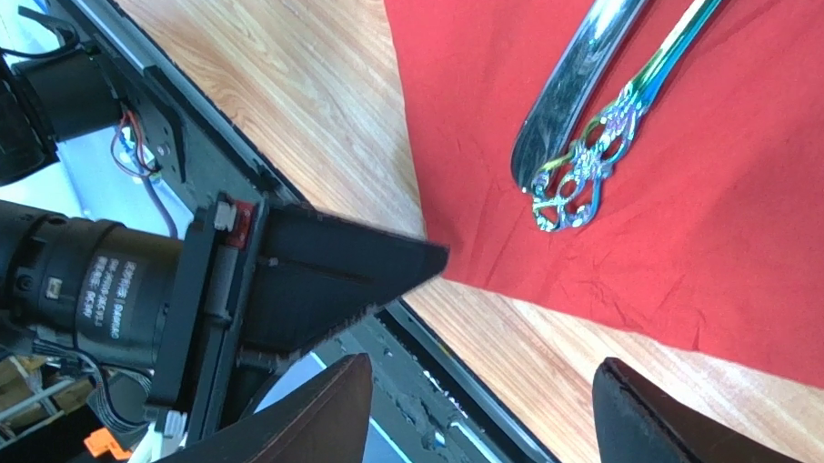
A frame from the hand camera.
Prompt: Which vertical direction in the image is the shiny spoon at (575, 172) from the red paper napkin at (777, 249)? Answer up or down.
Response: up

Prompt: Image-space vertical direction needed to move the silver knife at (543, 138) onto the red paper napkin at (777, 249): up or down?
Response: down

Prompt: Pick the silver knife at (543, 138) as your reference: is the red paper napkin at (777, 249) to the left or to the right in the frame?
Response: right

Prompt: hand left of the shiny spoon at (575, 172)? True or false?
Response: true

